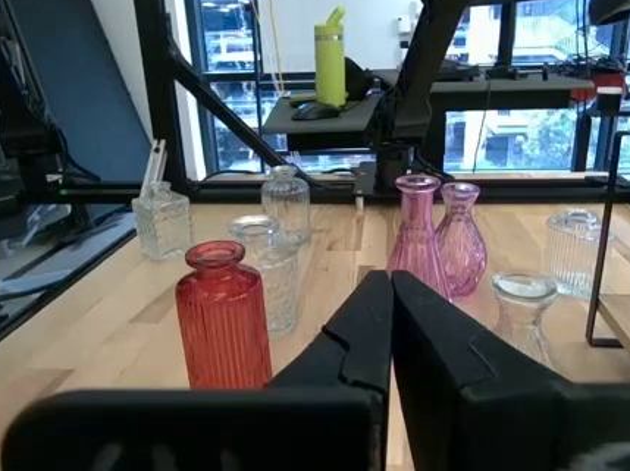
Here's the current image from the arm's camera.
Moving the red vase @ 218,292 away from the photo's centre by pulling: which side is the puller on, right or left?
left

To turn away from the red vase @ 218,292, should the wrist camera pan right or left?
right

